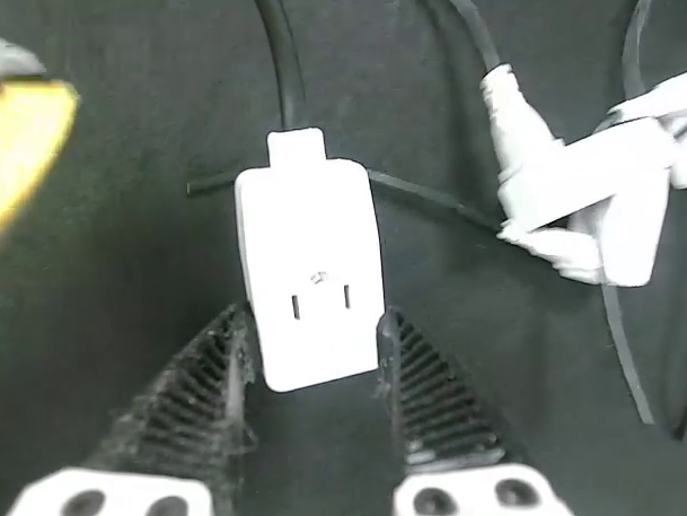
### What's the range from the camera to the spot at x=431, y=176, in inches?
8.6 inches

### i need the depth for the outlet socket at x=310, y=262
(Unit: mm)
123 millimeters

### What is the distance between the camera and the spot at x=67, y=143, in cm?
18.3 centimeters

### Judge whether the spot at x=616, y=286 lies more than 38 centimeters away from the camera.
no

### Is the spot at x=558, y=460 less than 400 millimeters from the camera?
yes

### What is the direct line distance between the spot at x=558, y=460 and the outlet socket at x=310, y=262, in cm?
19.8 centimeters

